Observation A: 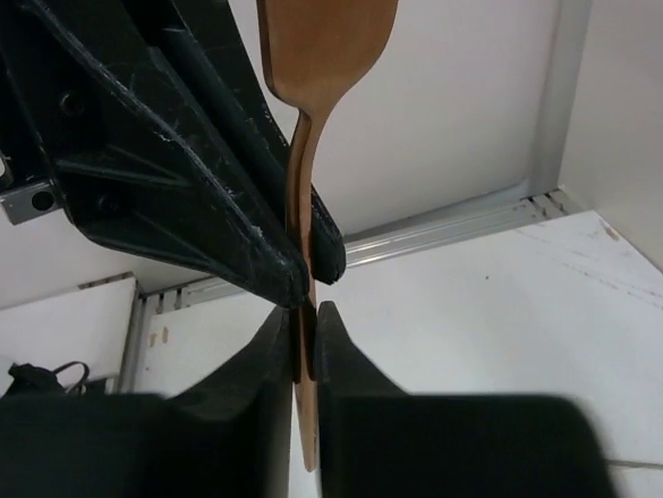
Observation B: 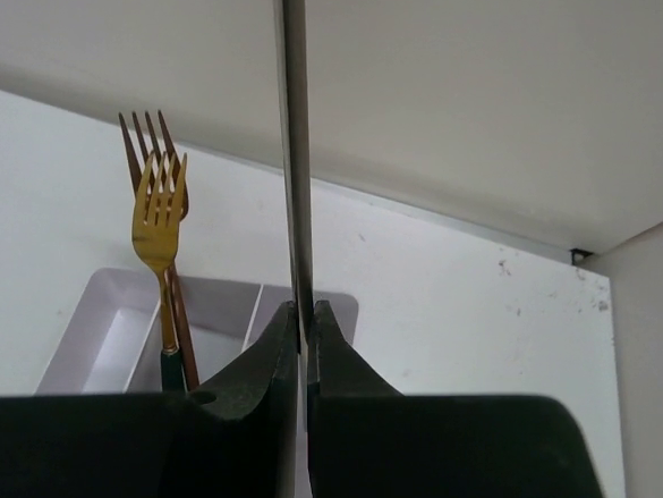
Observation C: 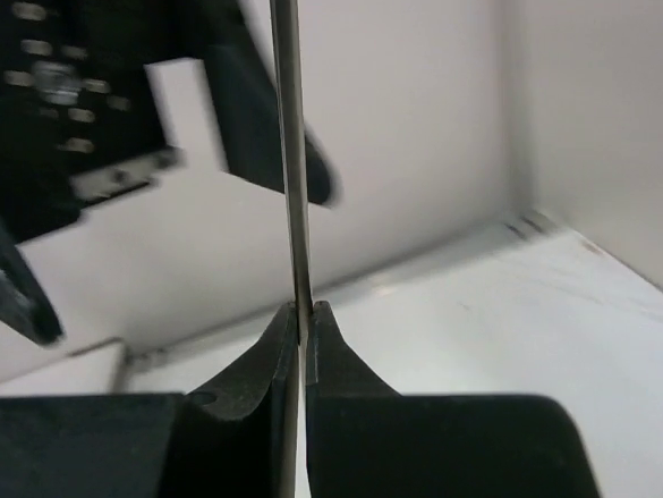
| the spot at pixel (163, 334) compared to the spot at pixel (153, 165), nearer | the spot at pixel (153, 165) |
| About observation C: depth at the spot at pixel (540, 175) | 701 mm |
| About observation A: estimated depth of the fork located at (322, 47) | 103 mm |
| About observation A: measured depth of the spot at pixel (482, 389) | 502 mm |
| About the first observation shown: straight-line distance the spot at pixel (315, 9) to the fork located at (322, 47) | 8 mm |
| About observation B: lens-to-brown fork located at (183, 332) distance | 241 mm |
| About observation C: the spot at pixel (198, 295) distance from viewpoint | 759 mm |
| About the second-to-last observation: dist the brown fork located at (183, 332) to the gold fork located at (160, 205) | 72 mm |
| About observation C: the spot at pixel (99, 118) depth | 180 mm |
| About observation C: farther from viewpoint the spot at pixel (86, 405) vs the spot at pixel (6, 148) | the spot at pixel (6, 148) |
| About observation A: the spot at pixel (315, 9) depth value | 99 mm |
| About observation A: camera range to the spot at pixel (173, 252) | 124 mm |
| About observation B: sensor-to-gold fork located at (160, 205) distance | 212 mm |
